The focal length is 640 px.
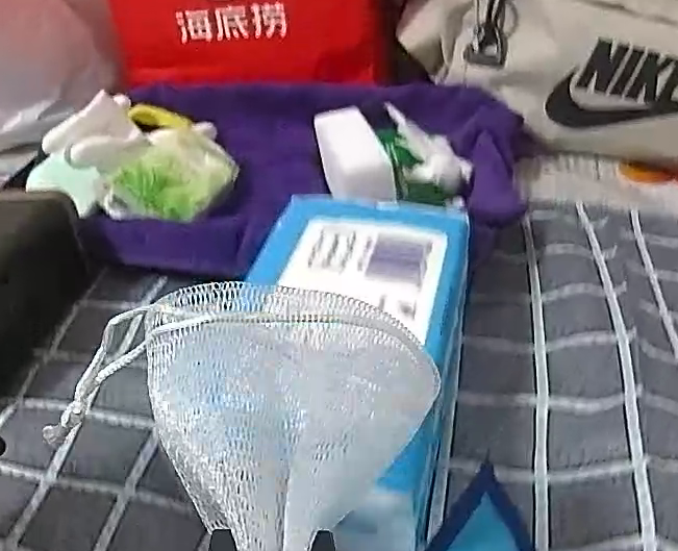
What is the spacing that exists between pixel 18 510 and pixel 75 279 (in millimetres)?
153

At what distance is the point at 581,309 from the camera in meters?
0.32

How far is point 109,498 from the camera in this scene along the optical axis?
246mm

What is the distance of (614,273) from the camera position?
0.34 meters

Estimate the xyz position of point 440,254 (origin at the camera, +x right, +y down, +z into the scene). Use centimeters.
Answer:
(4.3, -1.0, 27.5)

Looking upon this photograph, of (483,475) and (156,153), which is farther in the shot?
(156,153)

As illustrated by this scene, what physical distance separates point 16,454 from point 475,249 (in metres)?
0.25

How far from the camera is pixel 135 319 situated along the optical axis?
0.34 metres

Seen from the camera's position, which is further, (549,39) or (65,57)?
(65,57)

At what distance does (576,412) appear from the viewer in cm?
26.9

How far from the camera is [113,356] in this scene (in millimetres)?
317

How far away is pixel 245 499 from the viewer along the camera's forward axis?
0.13m

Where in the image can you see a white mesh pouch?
(291,386)

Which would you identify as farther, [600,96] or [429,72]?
[429,72]

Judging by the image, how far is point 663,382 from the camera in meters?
0.28

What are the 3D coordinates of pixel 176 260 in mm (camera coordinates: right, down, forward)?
(-90, -9, 351)

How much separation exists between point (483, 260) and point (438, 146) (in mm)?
99

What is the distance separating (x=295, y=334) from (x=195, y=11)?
0.43 m
